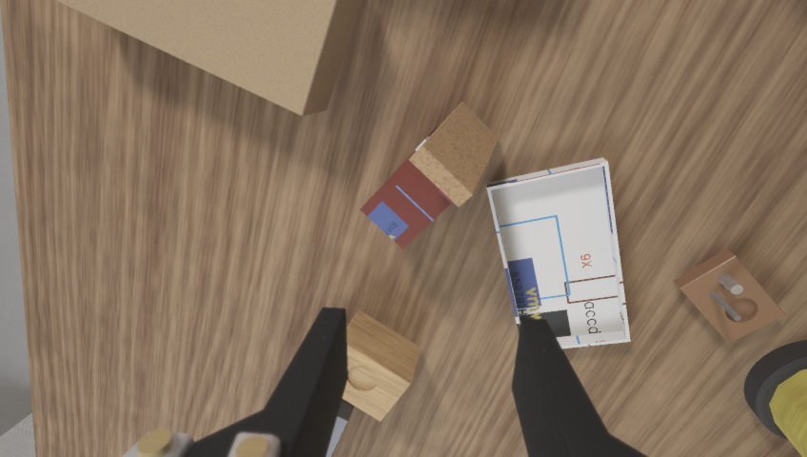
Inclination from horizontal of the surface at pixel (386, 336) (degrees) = 90°
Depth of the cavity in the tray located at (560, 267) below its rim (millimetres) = 12 mm
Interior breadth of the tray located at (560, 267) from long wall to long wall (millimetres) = 81 mm
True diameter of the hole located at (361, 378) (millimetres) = 28 mm
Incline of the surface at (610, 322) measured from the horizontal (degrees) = 0°
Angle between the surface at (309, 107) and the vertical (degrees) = 1°
